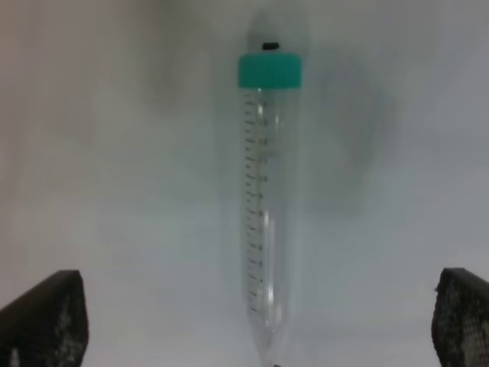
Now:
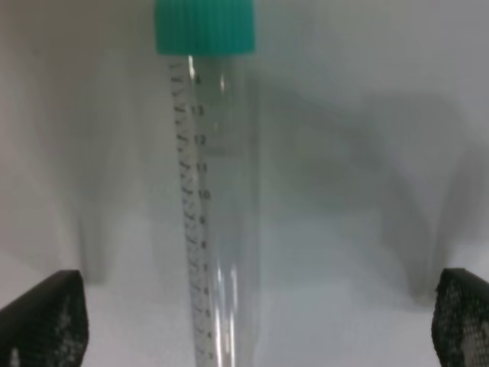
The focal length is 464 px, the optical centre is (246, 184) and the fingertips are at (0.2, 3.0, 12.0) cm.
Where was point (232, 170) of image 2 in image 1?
[284, 162]
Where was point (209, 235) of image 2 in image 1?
[265, 207]
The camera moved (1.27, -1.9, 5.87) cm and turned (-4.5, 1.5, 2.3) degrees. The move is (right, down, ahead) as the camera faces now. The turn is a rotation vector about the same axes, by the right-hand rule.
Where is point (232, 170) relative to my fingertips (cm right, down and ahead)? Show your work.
Same point in image 1: (284, 162)
Lens distortion: small
With the camera's turn undone = (284, 162) rotated by (4.5, -1.5, -2.3) degrees = (270, 124)
Parallax in y = 124 - 170 = -46 px
Pixels from centre = 124 - 184 = -60 px
Depth = (focal length * move down - pixels from centre * move ahead) / parallax = (464 * (-1.9) - (-60) * 5.87) / (-46) = (-881.6 - (-352.2)) / (-46) = -529.4 / (-46) = 11.5 cm
Right of the camera = (x - centre x) * depth / focal length = (232 - 246) * 11.5 / 464 = -0.3 cm
Down from the camera = (y - centre y) * depth / focal length = (170 - 184) * 11.5 / 464 = -0.3 cm
Offset = (right, down, depth) - fingertips = (-0.3, -0.3, 11.5) - (0.2, 3.0, 12.0) = (-0.5, -3.3, -0.5) cm
Would the fingertips close on that exact spot? no
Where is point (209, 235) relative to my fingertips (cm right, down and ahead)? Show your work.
Same point in image 1: (265, 207)
Lens distortion: small
With the camera's turn undone = (265, 207) rotated by (4.5, -1.5, -2.3) degrees = (253, 170)
Parallax in y = 170 - 235 = -65 px
Pixels from centre = 170 - 184 = -14 px
Depth = (focal length * move down - pixels from centre * move ahead) / parallax = (464 * (-1.9) - (-14) * 5.87) / (-65) = (-881.6 - (-82.18)) / (-65) = -799.42 / (-65) = 12.3 cm
Right of the camera = (x - centre x) * depth / focal length = (209 - 246) * 12.3 / 464 = -1.0 cm
Down from the camera = (y - centre y) * depth / focal length = (235 - 184) * 12.3 / 464 = 1.4 cm
Offset = (right, down, depth) - fingertips = (-1.0, 1.4, 12.3) - (0.2, 3.0, 12.0) = (-1.2, -1.6, 0.3) cm
Would the fingertips close on that exact spot? maybe
